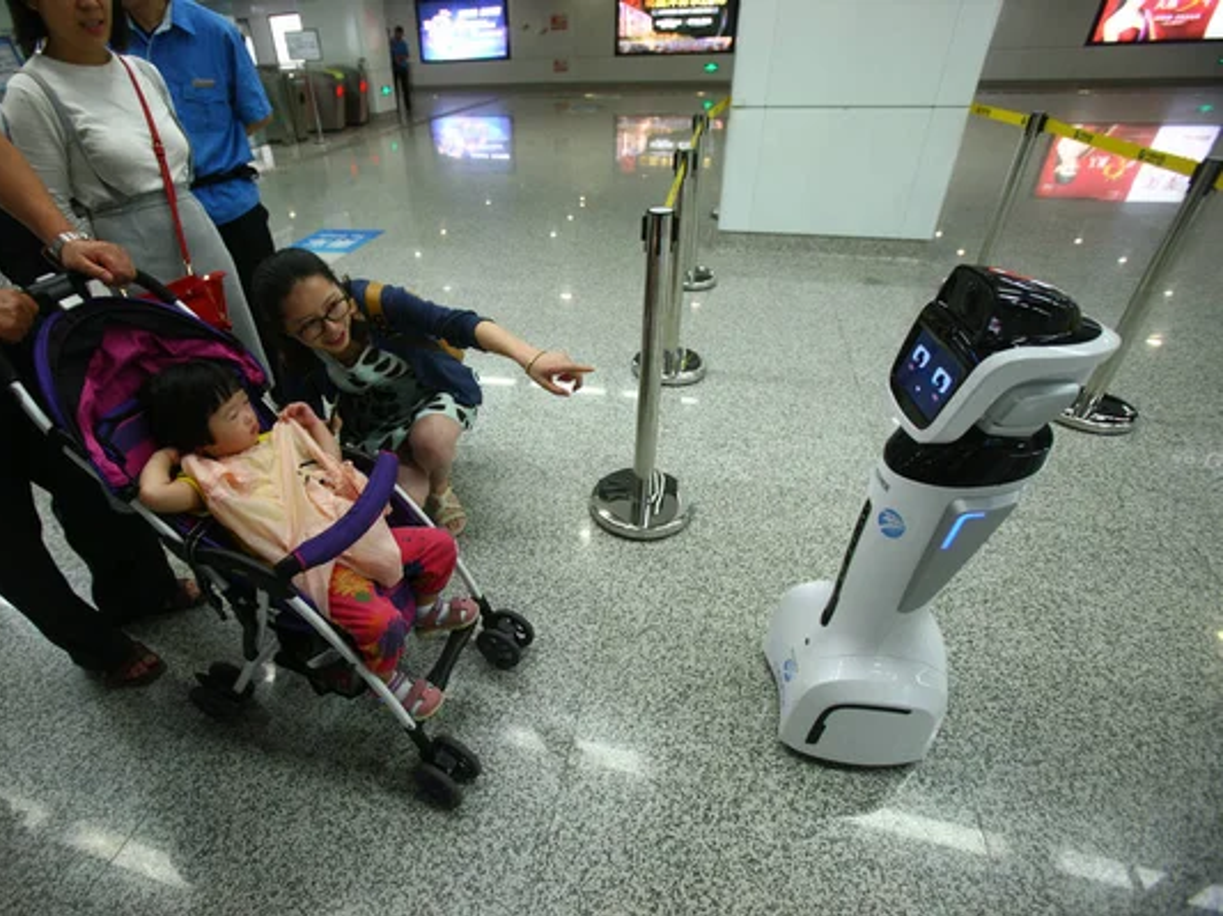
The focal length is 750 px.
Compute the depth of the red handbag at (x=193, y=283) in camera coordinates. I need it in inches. 63.8 inches
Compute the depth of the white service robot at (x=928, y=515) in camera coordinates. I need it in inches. 45.4 inches
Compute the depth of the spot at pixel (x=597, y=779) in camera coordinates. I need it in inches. 56.0 inches
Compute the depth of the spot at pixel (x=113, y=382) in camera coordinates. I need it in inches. 53.4 inches
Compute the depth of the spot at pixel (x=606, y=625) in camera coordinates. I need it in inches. 67.2 inches
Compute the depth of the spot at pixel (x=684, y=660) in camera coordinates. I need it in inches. 63.8 inches
